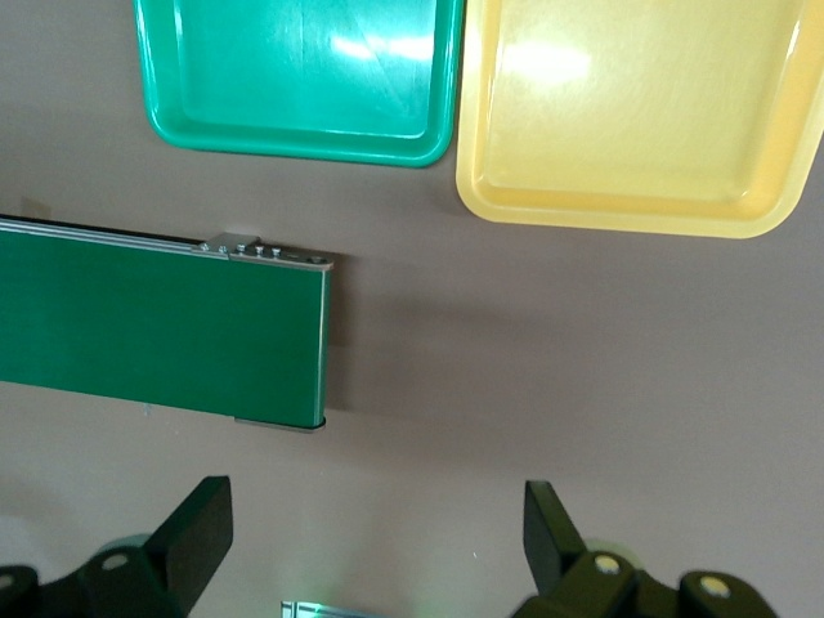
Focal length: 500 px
> to reach the yellow tray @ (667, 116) do the jaws go right?
Yes
> Tell me whether the jaws would still fall short of the yellow tray once pushed 10 cm along their axis.
Yes
